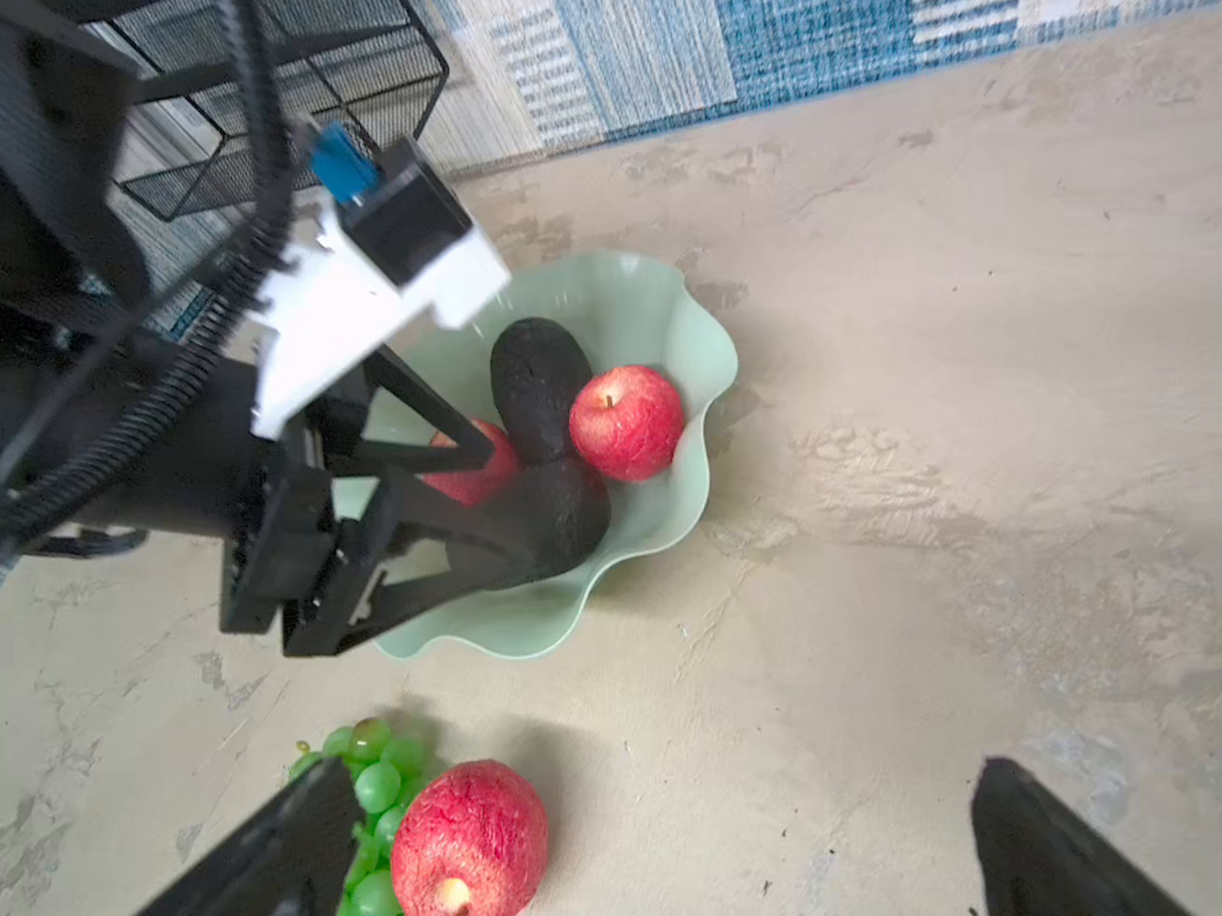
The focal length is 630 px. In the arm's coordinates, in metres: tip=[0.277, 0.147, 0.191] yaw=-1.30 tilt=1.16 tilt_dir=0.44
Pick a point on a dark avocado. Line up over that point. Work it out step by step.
Dark avocado: at (539, 366)
Where the gripper would land: (840, 898)
Gap right in the picture ≈ -0.112 m
Gap up in the picture ≈ 0.228 m
Picture right, in the arm's axes = (cos(yaw), sin(yaw)) = (cos(-1.30), sin(-1.30)) = (0.267, -0.964)
Picture up, in the arm's axes = (-sin(yaw), cos(yaw)) = (0.964, 0.267)
Move = gap right · picture right + gap up · picture up = -0.112 · (0.267, -0.964) + 0.228 · (0.964, 0.267) = (0.190, 0.169) m
New position = tip + move = (0.277, 0.147) + (0.190, 0.169) = (0.467, 0.316) m
Length of the move = √(0.190² + 0.169²) = 0.254 m
Lined up to begin with (within 0.02 m)? 0.254 ≥ 0.02, so no
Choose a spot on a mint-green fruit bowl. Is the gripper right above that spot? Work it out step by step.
Mint-green fruit bowl: at (621, 299)
Where the gripper would land: (840, 898)
Gap right in the picture ≈ -0.069 m
Gap up in the picture ≈ 0.274 m
Picture right, in the arm's axes = (cos(yaw), sin(yaw)) = (cos(-1.30), sin(-1.30)) = (0.267, -0.964)
Picture up, in the arm's axes = (-sin(yaw), cos(yaw)) = (0.964, 0.267)
Move = gap right · picture right + gap up · picture up = -0.069 · (0.267, -0.964) + 0.274 · (0.964, 0.267) = (0.246, 0.140) m
New position = tip + move = (0.277, 0.147) + (0.246, 0.140) = (0.523, 0.287) m
Length of the move = √(0.246² + 0.140²) = 0.283 m
Lined up (within 0.02 m)? 0.283 ≥ 0.02, so no
